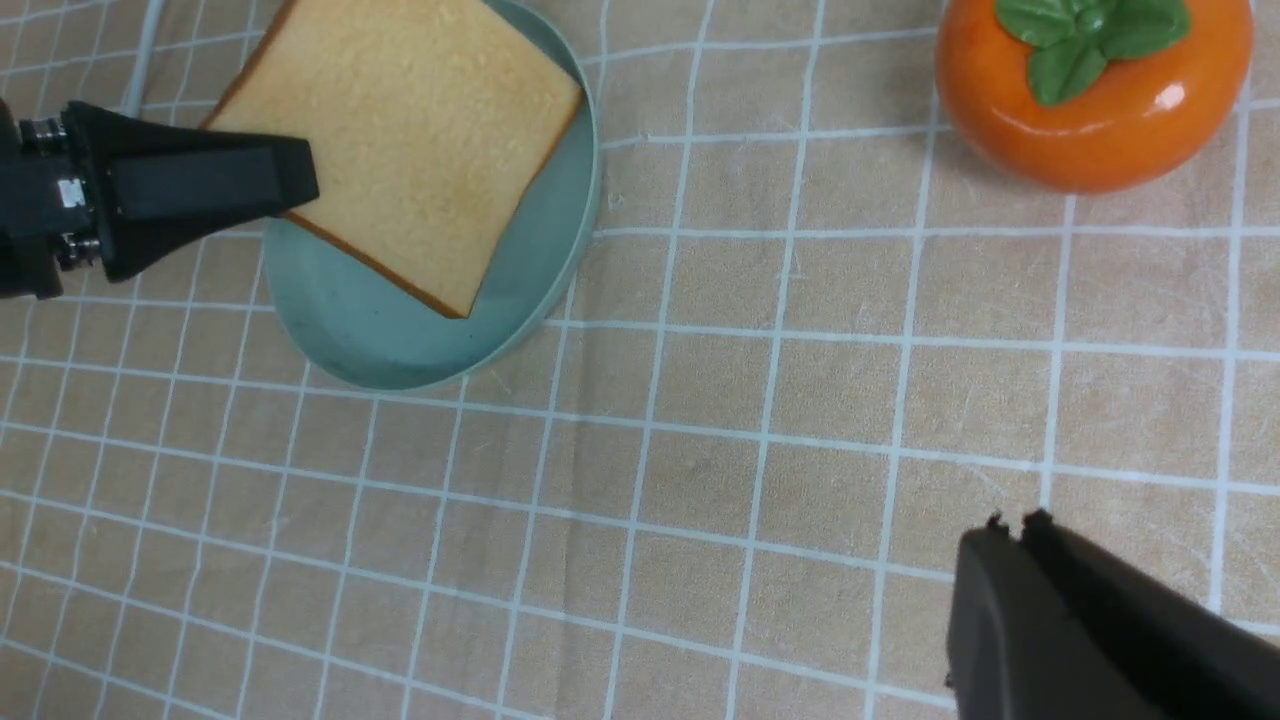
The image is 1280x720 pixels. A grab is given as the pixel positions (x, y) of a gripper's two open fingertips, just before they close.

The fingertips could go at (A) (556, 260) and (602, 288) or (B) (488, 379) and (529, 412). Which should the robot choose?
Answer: A

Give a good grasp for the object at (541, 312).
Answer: [[548, 272], [596, 303]]

